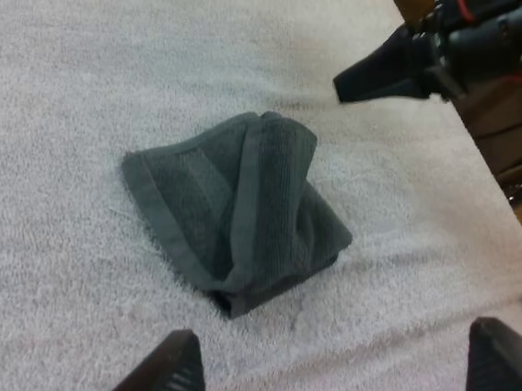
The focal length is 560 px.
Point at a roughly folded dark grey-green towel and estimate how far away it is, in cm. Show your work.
Pixel: (241, 208)
Edge pixels: (210, 129), (269, 298)
Size in the image = sqrt((269 - 210)^2 + (298 - 129)^2) = 179 px
True size: about 12.1 cm
Distance from the camera = focal length * true size / size in the image = 560 * 12.1 / 179 = 37.9 cm
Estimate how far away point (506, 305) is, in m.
0.50
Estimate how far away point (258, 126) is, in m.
0.40
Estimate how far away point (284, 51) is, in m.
0.48
